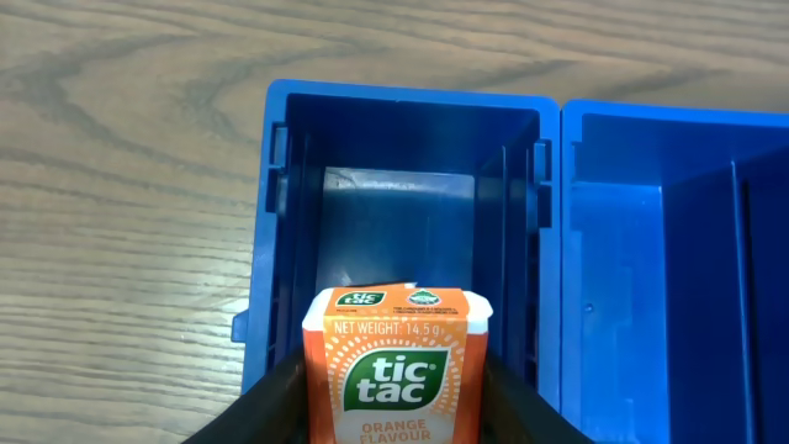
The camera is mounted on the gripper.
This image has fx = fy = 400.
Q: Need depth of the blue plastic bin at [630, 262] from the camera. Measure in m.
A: 0.204m
